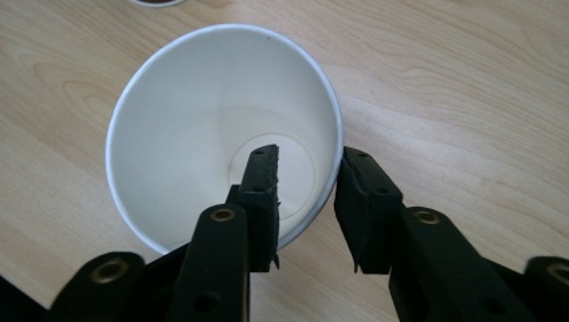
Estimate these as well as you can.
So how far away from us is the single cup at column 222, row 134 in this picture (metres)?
roughly 0.17 m
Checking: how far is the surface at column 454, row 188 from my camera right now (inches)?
roughly 8 in
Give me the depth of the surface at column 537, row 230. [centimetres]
roughly 20 cm
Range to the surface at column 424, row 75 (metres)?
roughly 0.22 m
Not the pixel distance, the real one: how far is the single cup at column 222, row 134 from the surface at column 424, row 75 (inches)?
roughly 6 in
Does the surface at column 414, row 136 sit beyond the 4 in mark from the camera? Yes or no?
yes
